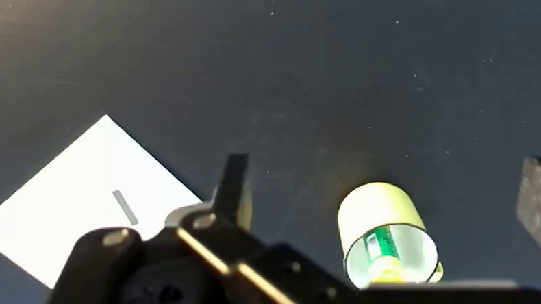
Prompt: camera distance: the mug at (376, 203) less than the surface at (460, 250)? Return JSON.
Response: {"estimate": true}

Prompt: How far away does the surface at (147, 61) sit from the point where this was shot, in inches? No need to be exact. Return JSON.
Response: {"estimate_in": 19}

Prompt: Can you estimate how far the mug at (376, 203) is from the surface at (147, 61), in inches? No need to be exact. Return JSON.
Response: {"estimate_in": 11}

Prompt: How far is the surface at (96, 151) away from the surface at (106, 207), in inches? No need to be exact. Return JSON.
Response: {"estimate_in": 3}

